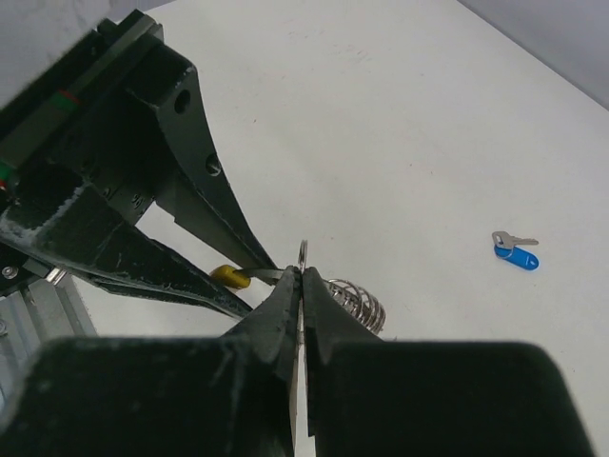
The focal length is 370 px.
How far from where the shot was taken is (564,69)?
55.3 centimetres

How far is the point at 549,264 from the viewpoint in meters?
0.409

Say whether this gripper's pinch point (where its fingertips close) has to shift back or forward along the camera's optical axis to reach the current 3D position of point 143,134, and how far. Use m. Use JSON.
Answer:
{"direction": "back", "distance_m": 0.024}

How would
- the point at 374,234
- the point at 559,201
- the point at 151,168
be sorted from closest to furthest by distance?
1. the point at 151,168
2. the point at 374,234
3. the point at 559,201

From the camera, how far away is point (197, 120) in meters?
0.128

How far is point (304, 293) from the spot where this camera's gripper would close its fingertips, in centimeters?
3.7

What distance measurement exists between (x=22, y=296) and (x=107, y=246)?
1.147ft

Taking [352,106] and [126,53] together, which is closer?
[126,53]

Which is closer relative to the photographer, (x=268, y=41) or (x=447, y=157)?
(x=447, y=157)

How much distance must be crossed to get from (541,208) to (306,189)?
0.932 feet

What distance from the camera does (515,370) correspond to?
32 mm

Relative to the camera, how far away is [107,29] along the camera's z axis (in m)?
0.114

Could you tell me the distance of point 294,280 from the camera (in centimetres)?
12.6

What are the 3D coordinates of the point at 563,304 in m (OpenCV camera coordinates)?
(0.274, 0.078, 0.390)

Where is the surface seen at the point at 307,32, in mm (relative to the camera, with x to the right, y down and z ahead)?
(3, -306, 569)

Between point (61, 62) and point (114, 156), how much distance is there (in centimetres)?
3.3

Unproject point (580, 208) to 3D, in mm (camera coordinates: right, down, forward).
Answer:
(334, -28, 445)

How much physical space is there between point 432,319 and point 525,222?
17.3 cm

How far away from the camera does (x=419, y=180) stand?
0.453 m

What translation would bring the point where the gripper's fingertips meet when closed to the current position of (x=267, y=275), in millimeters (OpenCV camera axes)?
(-17, 4, 30)

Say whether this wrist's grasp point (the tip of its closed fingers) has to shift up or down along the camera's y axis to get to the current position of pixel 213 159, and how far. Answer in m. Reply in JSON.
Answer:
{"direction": "up", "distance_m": 0.046}

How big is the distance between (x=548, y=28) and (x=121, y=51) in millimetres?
656

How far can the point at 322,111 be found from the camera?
49.7 centimetres

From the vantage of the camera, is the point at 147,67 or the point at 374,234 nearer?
the point at 147,67

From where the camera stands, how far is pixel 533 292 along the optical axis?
39.4cm

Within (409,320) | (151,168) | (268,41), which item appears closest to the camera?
(151,168)

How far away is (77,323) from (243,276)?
0.274 m
